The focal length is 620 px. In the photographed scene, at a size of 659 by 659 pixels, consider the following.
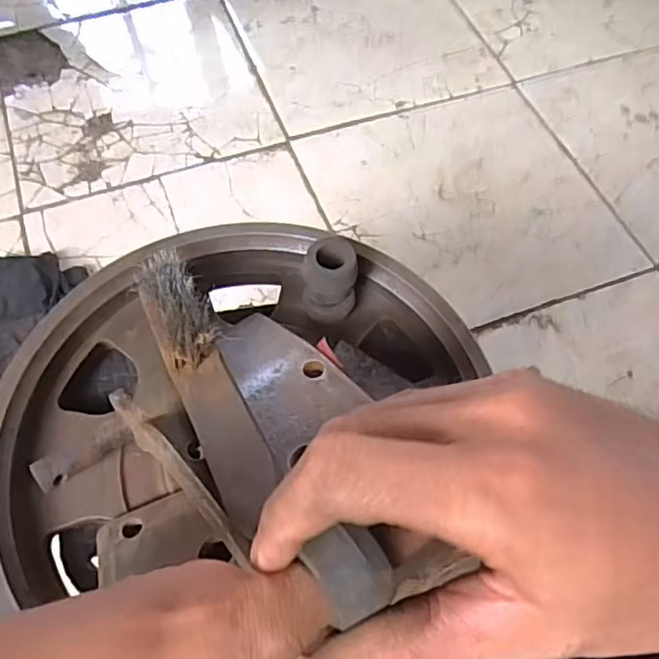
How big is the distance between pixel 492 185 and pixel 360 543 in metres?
0.843

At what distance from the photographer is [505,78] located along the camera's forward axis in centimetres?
102.9

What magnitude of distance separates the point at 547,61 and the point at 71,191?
796 millimetres

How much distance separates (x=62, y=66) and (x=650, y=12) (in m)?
1.036

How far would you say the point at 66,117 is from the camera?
3.183 ft

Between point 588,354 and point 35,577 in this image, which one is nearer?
point 35,577

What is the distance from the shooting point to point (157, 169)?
92.4 cm

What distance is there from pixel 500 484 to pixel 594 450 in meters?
0.029

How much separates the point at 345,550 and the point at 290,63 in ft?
3.308

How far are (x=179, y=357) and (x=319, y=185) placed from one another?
620 mm

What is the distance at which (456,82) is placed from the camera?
3.357 ft

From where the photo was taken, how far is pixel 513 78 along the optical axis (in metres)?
1.031

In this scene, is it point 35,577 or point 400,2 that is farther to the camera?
point 400,2

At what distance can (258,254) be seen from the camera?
446mm

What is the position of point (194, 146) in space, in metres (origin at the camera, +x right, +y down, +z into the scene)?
(-0.205, -0.277, 0.944)

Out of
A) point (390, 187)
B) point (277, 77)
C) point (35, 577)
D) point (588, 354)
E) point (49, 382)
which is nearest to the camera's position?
point (35, 577)

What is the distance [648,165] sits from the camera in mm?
950

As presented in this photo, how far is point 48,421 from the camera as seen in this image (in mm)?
395

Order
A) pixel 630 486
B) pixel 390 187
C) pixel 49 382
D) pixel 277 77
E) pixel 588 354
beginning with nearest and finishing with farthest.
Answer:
pixel 630 486 < pixel 49 382 < pixel 588 354 < pixel 390 187 < pixel 277 77

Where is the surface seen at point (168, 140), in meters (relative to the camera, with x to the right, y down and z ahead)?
(-0.247, -0.290, 0.953)

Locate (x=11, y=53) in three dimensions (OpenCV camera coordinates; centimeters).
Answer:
(-53.0, -46.1, 103.8)

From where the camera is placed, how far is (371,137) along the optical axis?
96.5cm

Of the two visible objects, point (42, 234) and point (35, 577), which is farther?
point (42, 234)
